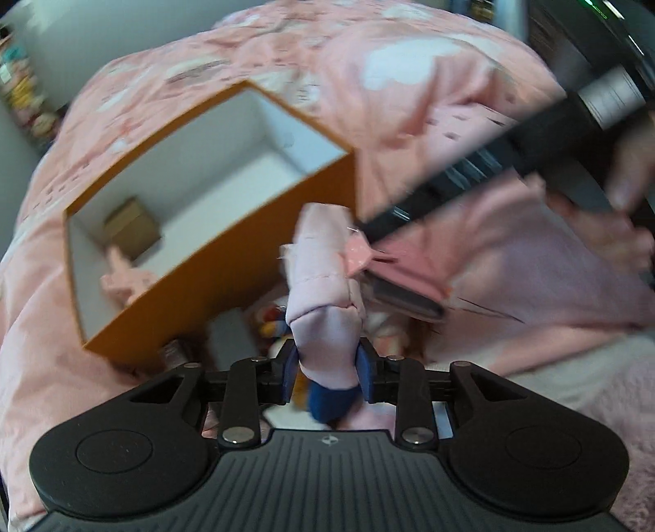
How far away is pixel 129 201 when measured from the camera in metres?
0.34

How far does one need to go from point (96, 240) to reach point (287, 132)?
0.31 metres

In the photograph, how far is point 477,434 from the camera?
56 mm

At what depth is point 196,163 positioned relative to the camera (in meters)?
0.38

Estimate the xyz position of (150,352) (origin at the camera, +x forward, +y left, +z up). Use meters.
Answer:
(0.259, 0.179, -0.079)

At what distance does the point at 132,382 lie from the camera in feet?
0.80

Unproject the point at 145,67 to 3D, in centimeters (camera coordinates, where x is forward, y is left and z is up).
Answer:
(79.2, 69.0, 76.6)

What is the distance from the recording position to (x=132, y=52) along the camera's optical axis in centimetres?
130.2

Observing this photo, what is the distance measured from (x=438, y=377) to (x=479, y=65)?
1.330ft

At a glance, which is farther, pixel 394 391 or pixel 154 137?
pixel 154 137

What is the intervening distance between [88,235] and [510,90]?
609 mm

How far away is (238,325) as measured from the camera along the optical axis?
0.825 ft

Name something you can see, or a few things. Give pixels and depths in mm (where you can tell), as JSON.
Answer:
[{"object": "grey block", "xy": [231, 343], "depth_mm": 242}, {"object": "orange box", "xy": [245, 262], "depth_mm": 266}, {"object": "pale pink pouch", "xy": [323, 286]}]

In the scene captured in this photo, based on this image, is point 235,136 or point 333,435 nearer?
point 333,435

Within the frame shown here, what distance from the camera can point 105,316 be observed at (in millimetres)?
261

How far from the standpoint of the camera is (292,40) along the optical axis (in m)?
0.63

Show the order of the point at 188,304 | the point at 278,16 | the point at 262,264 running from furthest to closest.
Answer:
1. the point at 278,16
2. the point at 262,264
3. the point at 188,304

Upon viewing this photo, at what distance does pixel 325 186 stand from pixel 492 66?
294 mm
